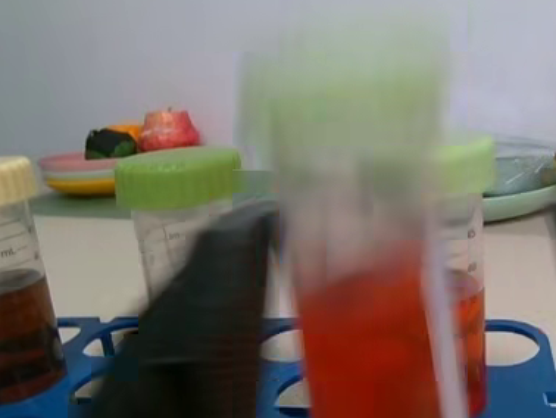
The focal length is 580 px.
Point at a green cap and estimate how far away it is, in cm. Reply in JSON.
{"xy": [178, 178], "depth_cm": 16.7}
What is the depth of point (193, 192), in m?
0.168
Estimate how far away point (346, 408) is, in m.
0.115
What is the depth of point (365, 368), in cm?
11.0
